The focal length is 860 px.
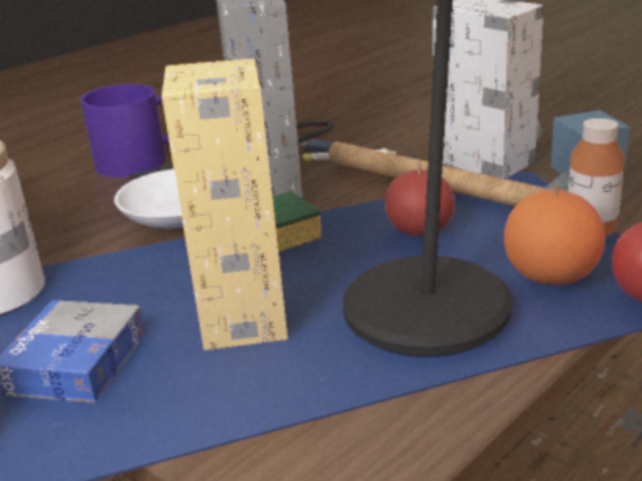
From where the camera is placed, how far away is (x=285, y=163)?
0.862 m

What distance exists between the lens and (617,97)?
113.7 cm

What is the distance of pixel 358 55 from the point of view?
138.9cm

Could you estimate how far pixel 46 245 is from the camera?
0.858 m

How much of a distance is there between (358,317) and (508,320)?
0.118 metres

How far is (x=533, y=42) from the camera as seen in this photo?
0.883 metres

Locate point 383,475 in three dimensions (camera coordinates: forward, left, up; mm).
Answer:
(538, -40, -148)

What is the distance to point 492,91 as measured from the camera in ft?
2.893

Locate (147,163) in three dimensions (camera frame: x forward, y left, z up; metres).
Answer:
(1.003, 0.197, 0.088)

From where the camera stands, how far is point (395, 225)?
2.636 ft

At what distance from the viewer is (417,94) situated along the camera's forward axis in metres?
1.198

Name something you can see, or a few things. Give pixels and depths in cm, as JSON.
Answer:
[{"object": "box", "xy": [492, 85], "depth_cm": 87.9}, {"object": "mug", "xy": [124, 128], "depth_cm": 97.4}]

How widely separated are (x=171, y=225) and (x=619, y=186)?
16.71 inches
